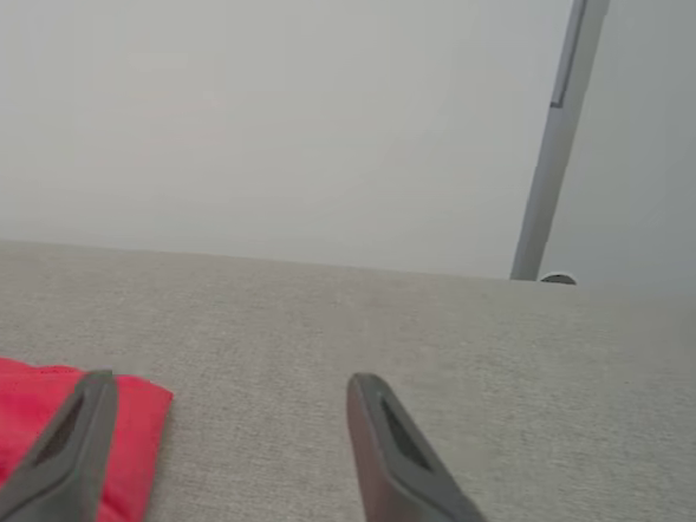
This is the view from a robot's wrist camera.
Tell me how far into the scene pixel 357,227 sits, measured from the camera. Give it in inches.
25.5 inches.
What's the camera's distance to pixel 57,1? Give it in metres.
The depth is 0.548 metres.
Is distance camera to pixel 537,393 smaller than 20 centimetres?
No
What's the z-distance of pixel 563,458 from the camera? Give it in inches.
Maybe 11.0 inches.
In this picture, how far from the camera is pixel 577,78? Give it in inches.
It's about 23.4 inches away.
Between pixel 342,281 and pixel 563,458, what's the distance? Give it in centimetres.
Estimated: 19.0 centimetres.
